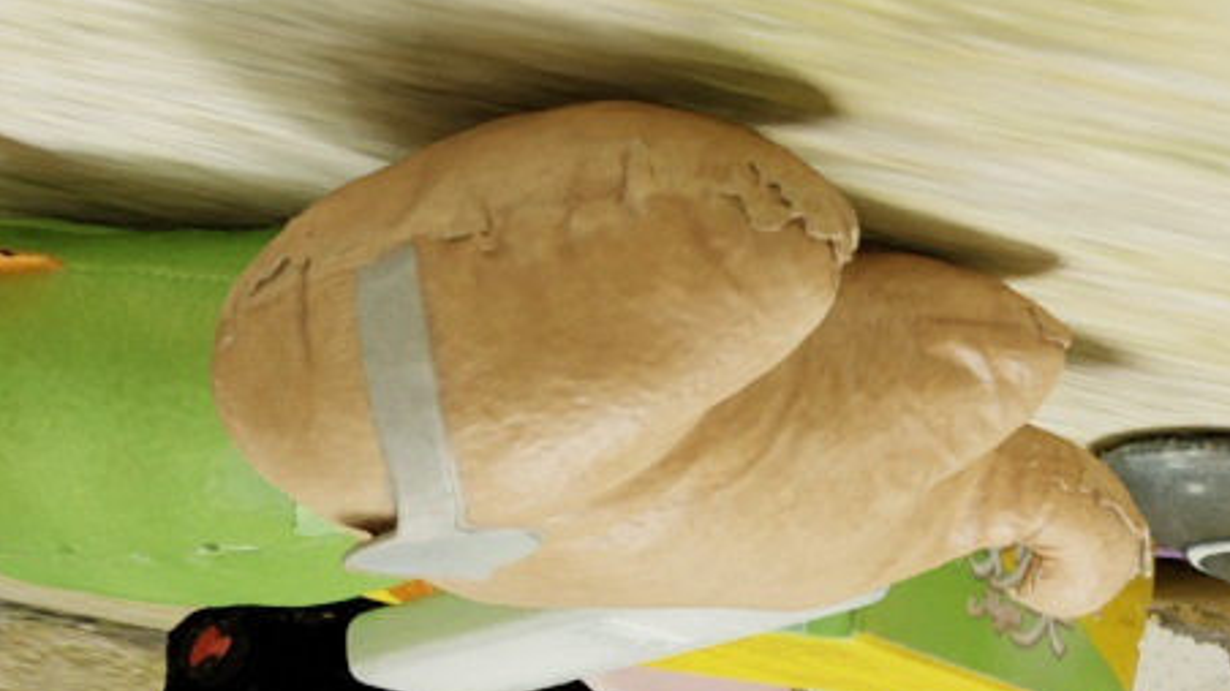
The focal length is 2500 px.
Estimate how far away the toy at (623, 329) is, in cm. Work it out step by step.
Opposite edges: (214, 340), (1067, 358)
Real size: about 17.3 cm
Size in pixels = sqrt((1067 - 214)^2 + (358 - 340)^2) = 853 px
Distance = focal length * real size / size in pixels = 2500 * 17.3 / 853 = 50.7 cm
